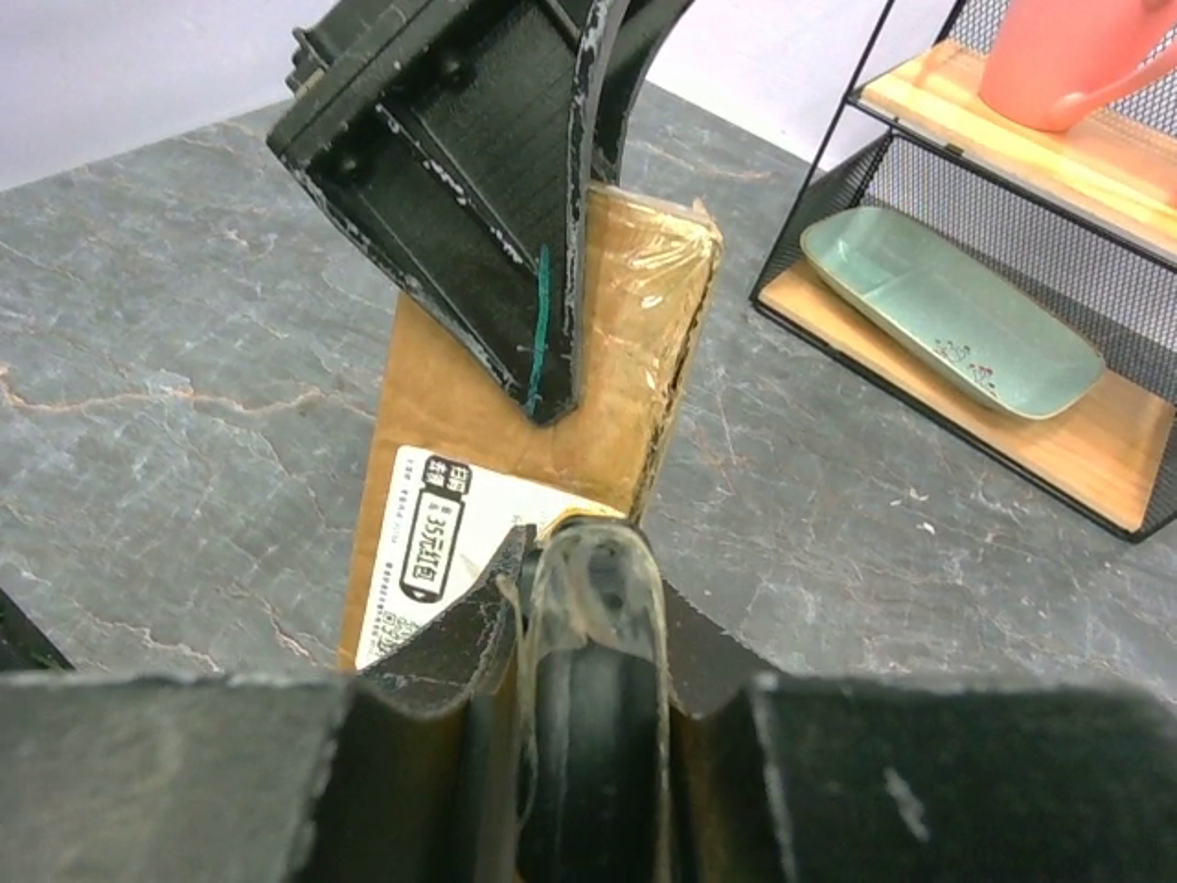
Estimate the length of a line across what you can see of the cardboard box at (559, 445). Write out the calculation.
True span ≈ 7.3 cm
Edges: (379, 406), (658, 467)
Span in the image = √((658 - 379)² + (467 - 406)²) = 286 px
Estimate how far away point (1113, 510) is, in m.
0.450
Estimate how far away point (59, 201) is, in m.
0.478
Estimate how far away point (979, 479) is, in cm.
46.6
